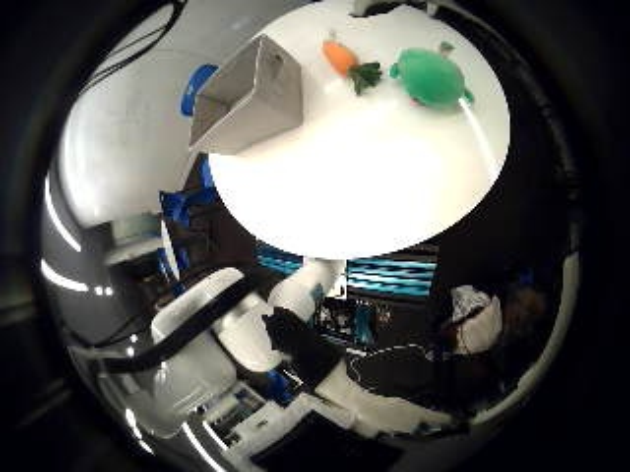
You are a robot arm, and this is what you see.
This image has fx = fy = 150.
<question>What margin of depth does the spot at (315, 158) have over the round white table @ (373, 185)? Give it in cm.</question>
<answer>4.6</answer>
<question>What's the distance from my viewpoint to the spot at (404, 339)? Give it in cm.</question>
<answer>85.5</answer>
